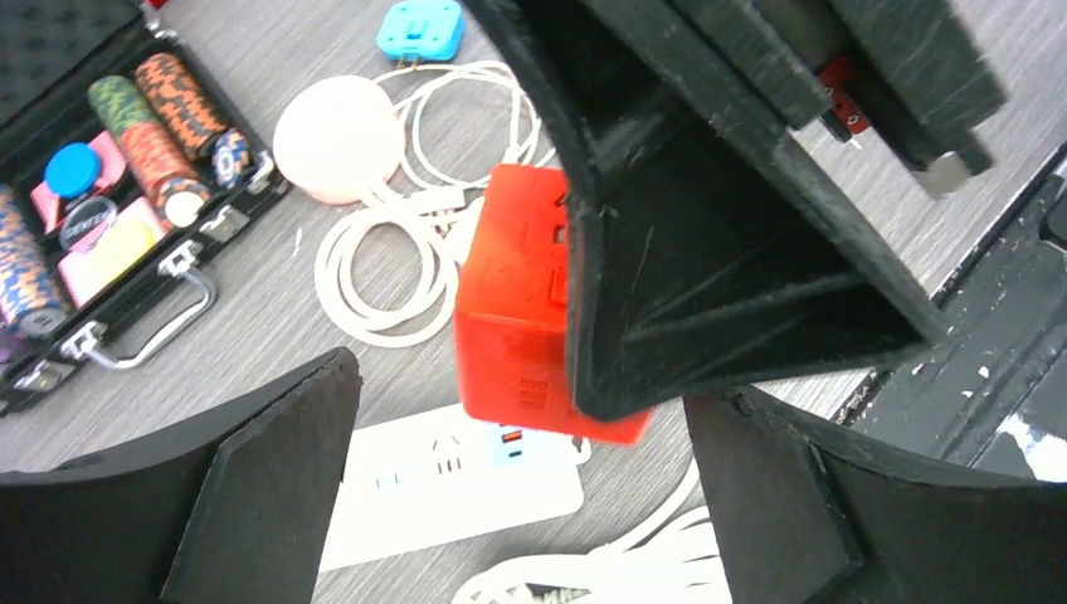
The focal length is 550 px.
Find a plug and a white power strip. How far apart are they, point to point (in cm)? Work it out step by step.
Plug: at (420, 34), depth ≈ 44.6 cm
White power strip: at (453, 477), depth ≈ 33.1 cm
Difference in the image plane ≈ 33.1 cm
Depth difference = 44.6 − 33.1 = 11.5 cm
Total distance = √(difference in the image plane² + depth difference²) = √(33.1² + 11.5²) = 35.0 cm
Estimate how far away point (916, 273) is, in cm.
34.3
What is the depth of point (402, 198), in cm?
41.7
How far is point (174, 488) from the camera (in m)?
0.070
